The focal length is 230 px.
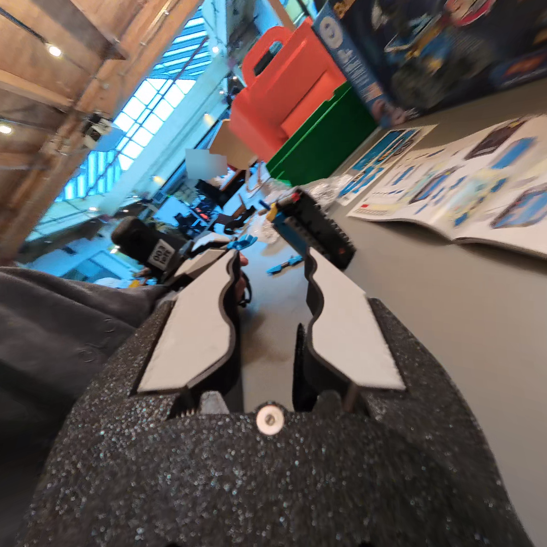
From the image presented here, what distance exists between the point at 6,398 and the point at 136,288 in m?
0.237

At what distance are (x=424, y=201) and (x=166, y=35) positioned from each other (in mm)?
5687

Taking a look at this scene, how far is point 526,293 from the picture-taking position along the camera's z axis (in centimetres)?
14.3

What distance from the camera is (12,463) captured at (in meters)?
0.211

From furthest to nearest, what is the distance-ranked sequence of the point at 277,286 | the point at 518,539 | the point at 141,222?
1. the point at 277,286
2. the point at 141,222
3. the point at 518,539

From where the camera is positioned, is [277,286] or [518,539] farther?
[277,286]

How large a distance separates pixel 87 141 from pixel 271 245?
4.971m

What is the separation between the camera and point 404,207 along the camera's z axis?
249mm

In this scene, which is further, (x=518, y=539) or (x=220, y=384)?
(x=220, y=384)

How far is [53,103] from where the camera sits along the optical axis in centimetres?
330.7

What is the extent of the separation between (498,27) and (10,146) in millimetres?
5603

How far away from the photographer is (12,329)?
0.897 ft

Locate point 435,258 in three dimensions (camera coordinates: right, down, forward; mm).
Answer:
(143, -13, 203)

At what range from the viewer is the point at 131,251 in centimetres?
30.7

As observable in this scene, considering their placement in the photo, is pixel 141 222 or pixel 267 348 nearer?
pixel 267 348

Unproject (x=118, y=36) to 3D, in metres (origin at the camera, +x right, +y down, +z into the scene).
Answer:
(-2.430, -3.722, 3.602)

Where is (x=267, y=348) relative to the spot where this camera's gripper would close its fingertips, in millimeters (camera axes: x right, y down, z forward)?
(-7, 110, 139)

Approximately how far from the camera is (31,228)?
4.332 metres

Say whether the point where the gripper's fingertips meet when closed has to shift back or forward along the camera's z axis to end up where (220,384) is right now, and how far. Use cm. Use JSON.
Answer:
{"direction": "back", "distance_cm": 8.0}

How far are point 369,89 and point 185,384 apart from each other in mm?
549

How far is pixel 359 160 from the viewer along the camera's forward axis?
1.539 ft

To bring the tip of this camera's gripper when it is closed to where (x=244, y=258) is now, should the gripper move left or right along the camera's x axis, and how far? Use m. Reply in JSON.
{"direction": "left", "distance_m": 0.038}

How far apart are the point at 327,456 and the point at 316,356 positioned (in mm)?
27

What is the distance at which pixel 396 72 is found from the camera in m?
0.356

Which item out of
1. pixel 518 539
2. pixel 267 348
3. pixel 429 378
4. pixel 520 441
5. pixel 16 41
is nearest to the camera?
pixel 518 539

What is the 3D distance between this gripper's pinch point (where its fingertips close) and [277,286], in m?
0.228

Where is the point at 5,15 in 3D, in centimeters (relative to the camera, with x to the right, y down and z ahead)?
(-276.6, -266.6, 237.2)
